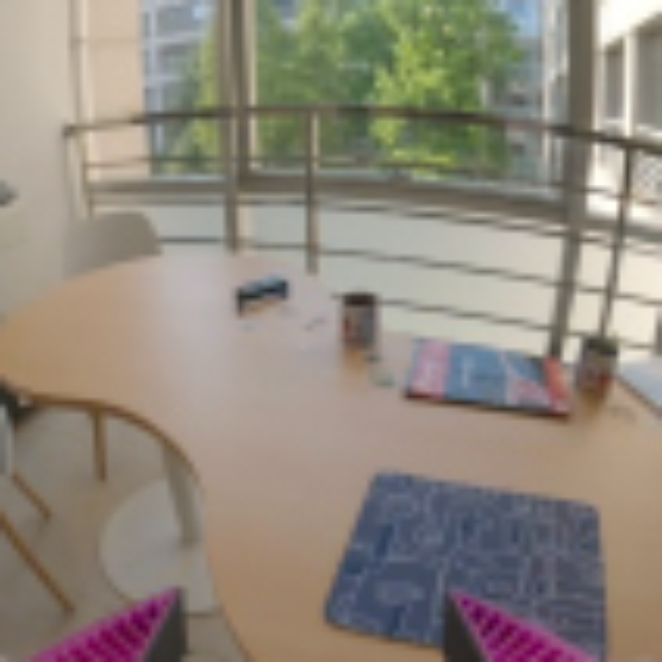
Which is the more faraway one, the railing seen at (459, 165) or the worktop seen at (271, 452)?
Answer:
The railing.
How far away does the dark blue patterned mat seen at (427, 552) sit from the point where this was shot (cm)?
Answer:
56.6 centimetres.
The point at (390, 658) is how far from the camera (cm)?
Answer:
44.6 centimetres.
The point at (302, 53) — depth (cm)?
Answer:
222.1 centimetres.
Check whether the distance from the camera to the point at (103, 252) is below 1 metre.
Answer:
No.
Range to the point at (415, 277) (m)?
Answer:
2.407 metres.
